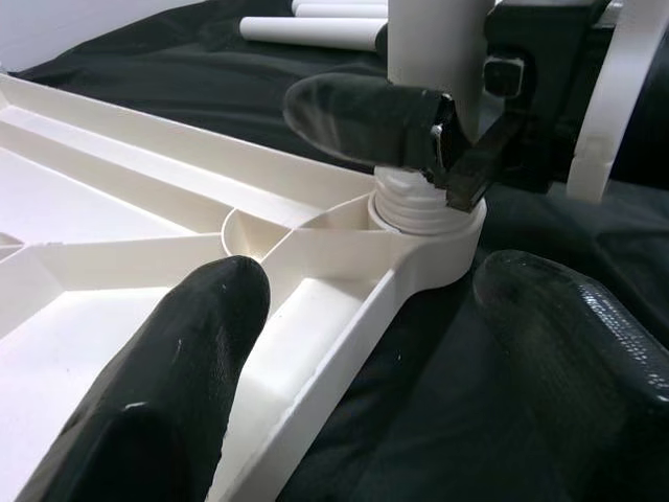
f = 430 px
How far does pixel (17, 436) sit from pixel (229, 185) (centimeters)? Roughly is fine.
Around 16 centimeters.
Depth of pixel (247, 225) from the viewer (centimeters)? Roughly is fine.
Looks like 21 centimeters.
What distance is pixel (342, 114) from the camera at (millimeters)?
The camera is 118 millimeters from pixel (342, 114).
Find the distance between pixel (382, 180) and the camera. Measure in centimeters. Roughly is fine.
I'd say 18 centimeters.
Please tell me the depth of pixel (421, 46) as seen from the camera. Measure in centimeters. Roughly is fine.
It's about 14 centimeters away.
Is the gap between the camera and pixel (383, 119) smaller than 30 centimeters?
Yes
